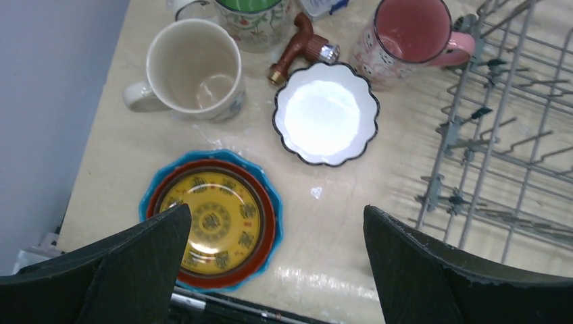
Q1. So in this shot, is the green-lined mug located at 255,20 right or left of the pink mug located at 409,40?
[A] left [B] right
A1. A

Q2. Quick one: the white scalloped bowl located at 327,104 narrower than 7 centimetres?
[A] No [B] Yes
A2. A

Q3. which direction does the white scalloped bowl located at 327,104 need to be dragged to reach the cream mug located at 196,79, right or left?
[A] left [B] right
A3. A

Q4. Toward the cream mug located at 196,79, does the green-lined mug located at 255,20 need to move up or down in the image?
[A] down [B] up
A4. A

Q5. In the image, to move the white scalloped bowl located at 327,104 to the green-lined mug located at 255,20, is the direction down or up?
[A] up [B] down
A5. A

